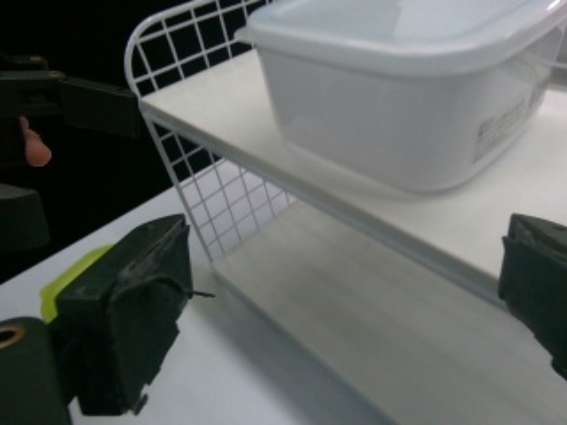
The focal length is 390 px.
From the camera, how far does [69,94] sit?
0.205 meters

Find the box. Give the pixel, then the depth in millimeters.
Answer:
(408, 87), 126 millimeters

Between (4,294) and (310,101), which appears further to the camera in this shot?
(4,294)

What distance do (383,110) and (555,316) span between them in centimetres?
9.1

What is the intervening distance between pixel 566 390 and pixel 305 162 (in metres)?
0.249

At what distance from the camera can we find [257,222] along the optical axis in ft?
1.571

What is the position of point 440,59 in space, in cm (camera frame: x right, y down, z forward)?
(4.9, -4.8, 11.6)

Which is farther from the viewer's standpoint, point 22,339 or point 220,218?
point 220,218

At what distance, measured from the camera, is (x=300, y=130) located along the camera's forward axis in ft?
0.636

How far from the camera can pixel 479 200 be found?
5.96 inches

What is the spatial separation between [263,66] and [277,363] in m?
0.251

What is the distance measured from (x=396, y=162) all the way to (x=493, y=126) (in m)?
0.039

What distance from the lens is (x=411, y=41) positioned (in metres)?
0.125

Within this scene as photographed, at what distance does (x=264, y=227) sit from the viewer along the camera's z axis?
44.8cm

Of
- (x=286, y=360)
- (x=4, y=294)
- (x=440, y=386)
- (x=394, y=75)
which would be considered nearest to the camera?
(x=394, y=75)

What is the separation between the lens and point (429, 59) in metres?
0.117

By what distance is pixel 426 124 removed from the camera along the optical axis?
134 millimetres

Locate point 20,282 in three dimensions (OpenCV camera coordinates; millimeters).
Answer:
(-314, 84, 485)
